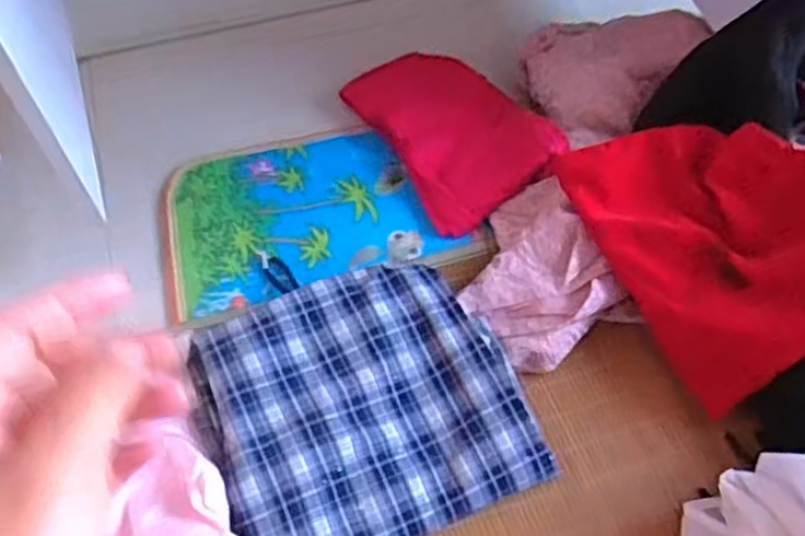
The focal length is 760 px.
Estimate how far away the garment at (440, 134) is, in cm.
78.9
